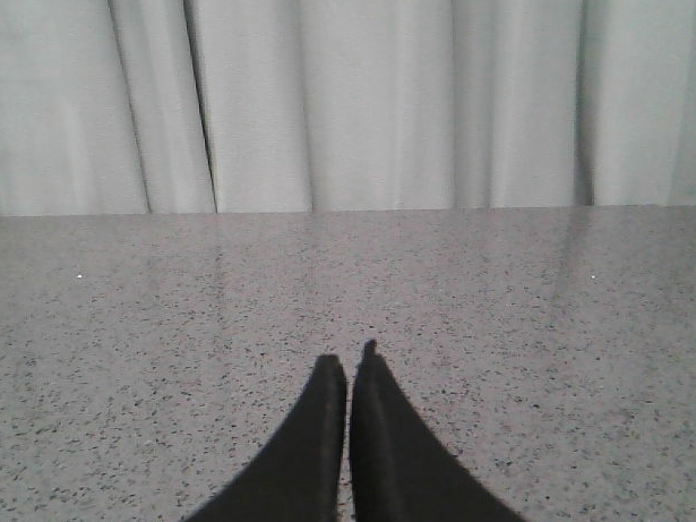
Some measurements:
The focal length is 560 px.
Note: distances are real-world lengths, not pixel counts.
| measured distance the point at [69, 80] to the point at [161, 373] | 39 cm. |
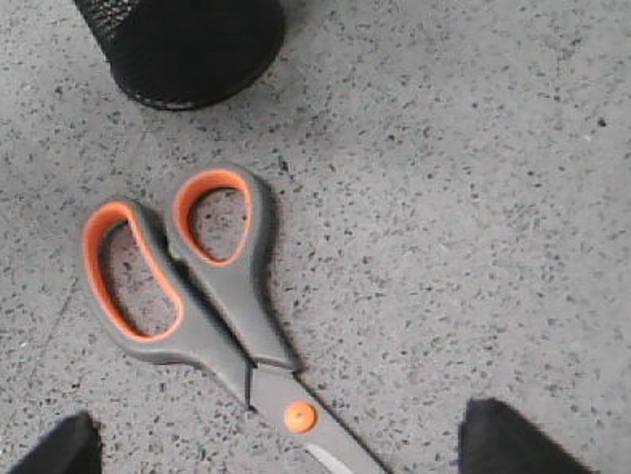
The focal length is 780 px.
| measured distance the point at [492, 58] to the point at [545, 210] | 8 cm. |
